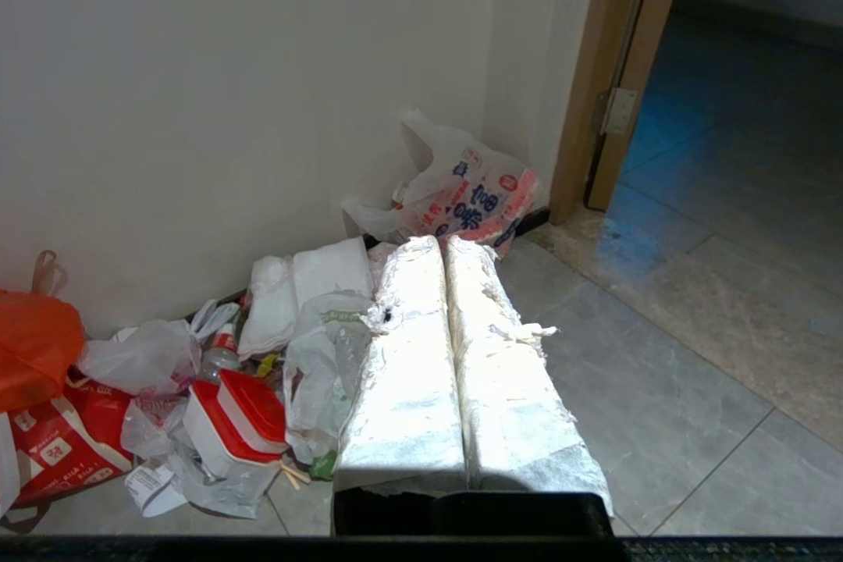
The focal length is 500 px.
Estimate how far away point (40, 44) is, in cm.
63.2
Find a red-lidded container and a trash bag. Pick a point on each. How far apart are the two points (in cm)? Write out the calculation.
Red-lidded container: pixel (248, 400), depth: about 81.9 cm
Trash bag: pixel (328, 346), depth: about 69.4 cm
Gap in the image plane: about 18.2 cm
Depth gap = 81.9 - 69.4 = 12.5 cm
Straight-line distance = sqrt(gap in the image plane^2 + depth gap^2) = sqrt(18.2^2 + 12.5^2) = 22.1 cm
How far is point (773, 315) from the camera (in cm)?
104.8
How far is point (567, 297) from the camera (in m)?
1.08
